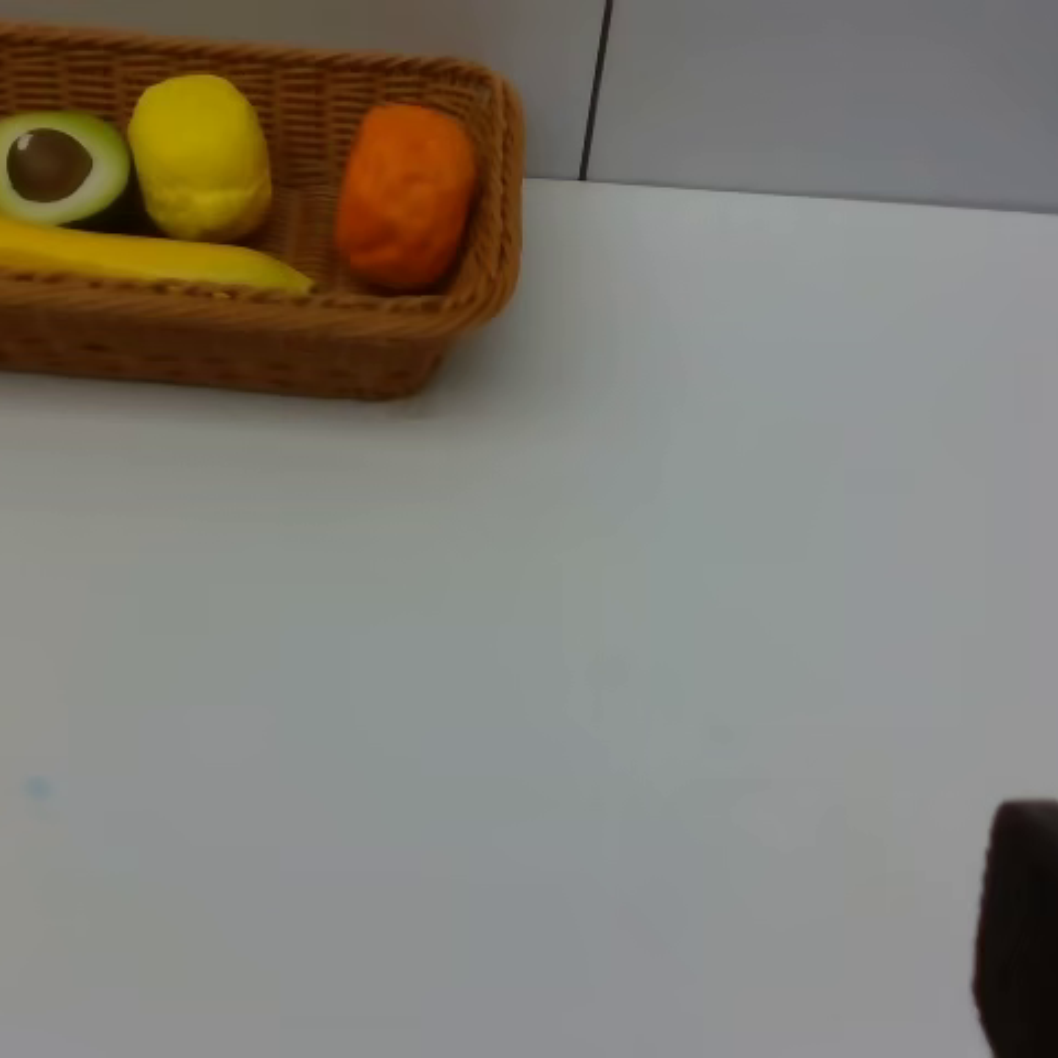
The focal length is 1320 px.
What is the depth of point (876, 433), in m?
0.561
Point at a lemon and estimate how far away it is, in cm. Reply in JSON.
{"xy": [192, 133], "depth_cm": 55.1}
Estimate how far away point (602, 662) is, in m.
0.470
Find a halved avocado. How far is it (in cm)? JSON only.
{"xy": [51, 166], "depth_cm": 55.9}
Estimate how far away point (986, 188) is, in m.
0.670
